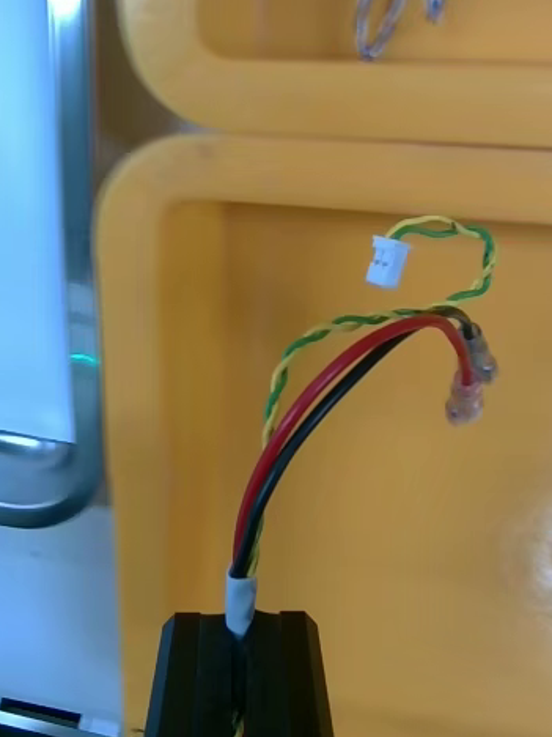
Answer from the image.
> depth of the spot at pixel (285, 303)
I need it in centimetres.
21.7 cm
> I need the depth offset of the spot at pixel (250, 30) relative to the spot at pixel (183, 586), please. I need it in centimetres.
-3.5 cm
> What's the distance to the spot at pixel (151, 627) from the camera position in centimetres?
19.6 cm
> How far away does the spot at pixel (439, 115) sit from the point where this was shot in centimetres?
12.7 cm
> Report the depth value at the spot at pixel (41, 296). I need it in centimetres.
22.7 cm
